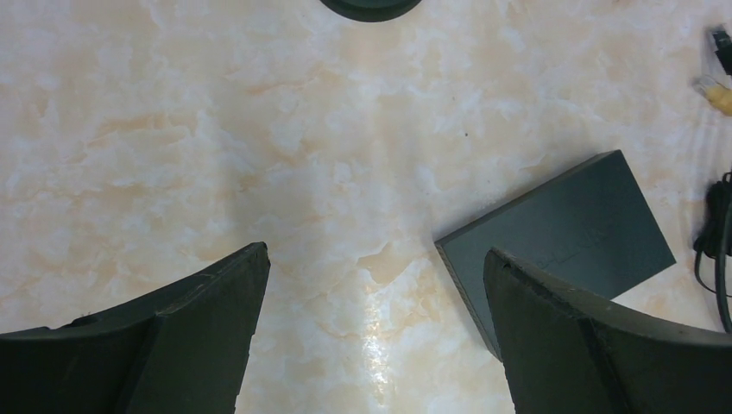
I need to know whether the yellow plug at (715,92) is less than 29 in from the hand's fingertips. yes
